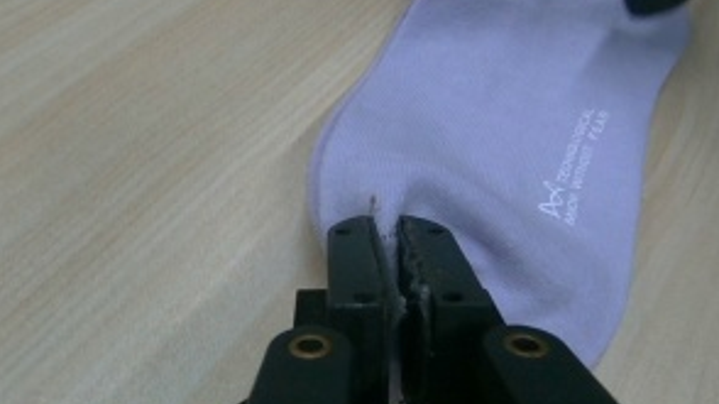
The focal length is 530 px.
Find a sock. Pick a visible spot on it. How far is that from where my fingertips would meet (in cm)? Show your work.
Where the fingertips would meet: at (387, 258), depth ~ 11.4 cm
Sock: at (485, 135), depth ~ 14.4 cm
Ahead = object depth - fingertip depth = 14.4 - 11.4 = 3.0 cm
Right of the fingertips ~ 2.9 cm
Down from the fingertips ~ -3.1 cm
Straight-line distance = sqrt(ahead**2 + right**2 + down**2) = sqrt(3.0**2 + 2.9**2 + (-3.1)**2) = 5.2 cm
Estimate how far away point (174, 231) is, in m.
0.13
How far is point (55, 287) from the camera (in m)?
0.12
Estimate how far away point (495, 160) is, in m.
0.14
